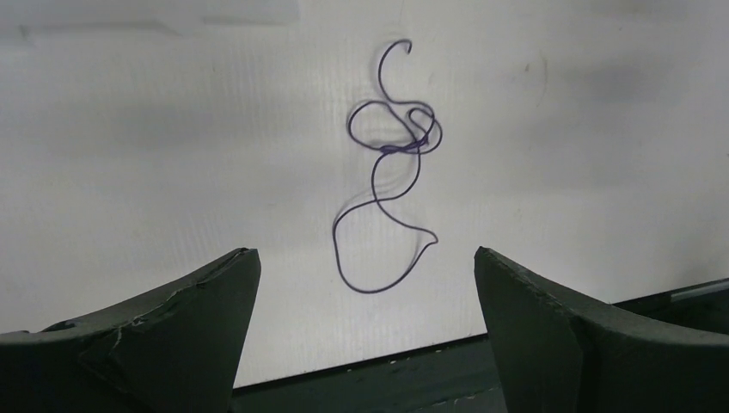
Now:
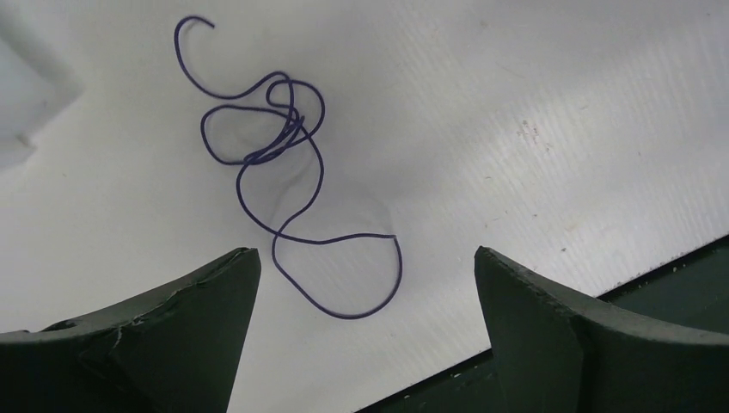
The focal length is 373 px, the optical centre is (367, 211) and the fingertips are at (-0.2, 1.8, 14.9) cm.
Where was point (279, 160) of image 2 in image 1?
[392, 157]
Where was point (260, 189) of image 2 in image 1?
[379, 171]
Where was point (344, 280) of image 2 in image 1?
[374, 258]
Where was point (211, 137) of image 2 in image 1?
[358, 116]
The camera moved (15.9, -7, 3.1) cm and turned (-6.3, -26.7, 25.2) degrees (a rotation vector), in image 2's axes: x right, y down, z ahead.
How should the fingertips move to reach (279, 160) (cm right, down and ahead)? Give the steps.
Match in image 1: (392, 157)
Lens distortion: small
Corrected for the turn = (392, 157) rotated by (6.3, 26.7, -25.2) degrees = (541, 56)
Parallax in x = 541 - 279 = 262 px
Pixels from centre = 541 - 367 = 174 px
Depth = (focal length * move right - pixels from centre * move ahead) / parallax = (373 * 15.9 - 174 * 3.1) / 262 = (5930.7 - 539.4) / 262 = 5391.3 / 262 = 20.6 cm
Right of the camera = (x - centre x) * depth / focal length = (279 - 367) * 20.6 / 373 = -4.9 cm
Down from the camera = (y - centre y) * depth / focal length = (160 - 211) * 20.6 / 373 = -2.8 cm
Offset = (right, down, depth) - fingertips = (-4.9, -2.8, 20.6) - (-0.2, 1.8, 14.9) = (-4.7, -4.6, 5.7) cm
Would closing now pinch that exact spot? no
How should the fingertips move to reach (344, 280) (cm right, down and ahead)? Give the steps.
Match in image 1: (374, 258)
Lens distortion: small
Corrected for the turn = (374, 258) rotated by (6.3, 26.7, -25.2) degrees = (570, 171)
Parallax in x = 570 - 344 = 226 px
Pixels from centre = 570 - 367 = 203 px
Depth = (focal length * move right - pixels from centre * move ahead) / parallax = (373 * 15.9 - 203 * 3.1) / 226 = (5930.7 - 629.3) / 226 = 5301.4 / 226 = 23.5 cm
Right of the camera = (x - centre x) * depth / focal length = (344 - 367) * 23.5 / 373 = -1.4 cm
Down from the camera = (y - centre y) * depth / focal length = (280 - 211) * 23.5 / 373 = 4.3 cm
Offset = (right, down, depth) - fingertips = (-1.4, 4.3, 23.5) - (-0.2, 1.8, 14.9) = (-1.2, 2.5, 8.6) cm
Would closing now pinch that exact spot? no
